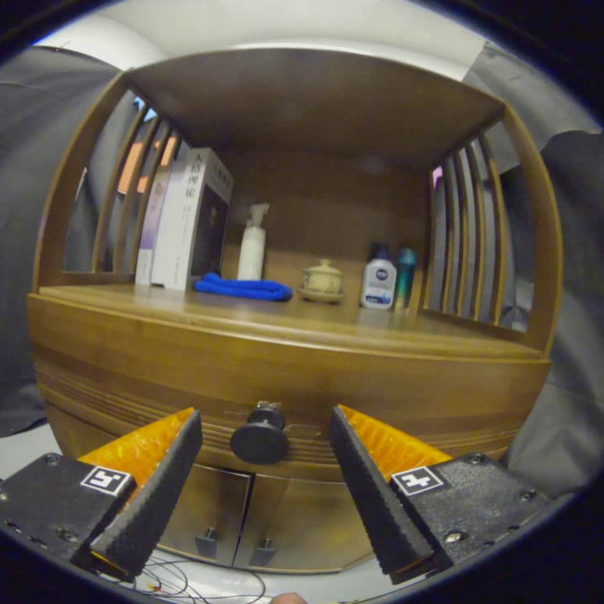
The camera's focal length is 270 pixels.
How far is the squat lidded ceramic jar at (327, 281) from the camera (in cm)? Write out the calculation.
Real size ≈ 7.3 cm
Edges: (302, 278), (343, 283)
Size in pixels = √((343 − 302)² + (283 − 278)²) = 41 px
Depth = focal length × real size ÷ size in pixels = 270 × 7.3 ÷ 41 = 48.1 cm
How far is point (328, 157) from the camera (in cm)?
49.4
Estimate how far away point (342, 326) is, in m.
0.228
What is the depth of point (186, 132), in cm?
43.5
